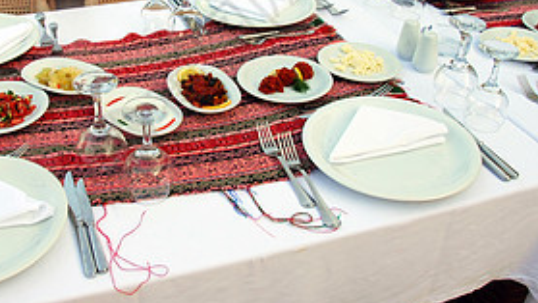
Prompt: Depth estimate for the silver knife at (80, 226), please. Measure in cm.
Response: 105.7

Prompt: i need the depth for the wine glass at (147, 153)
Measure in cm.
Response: 114.9

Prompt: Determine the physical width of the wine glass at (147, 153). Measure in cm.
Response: 5.8

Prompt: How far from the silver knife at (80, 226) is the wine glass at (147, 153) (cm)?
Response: 15.3

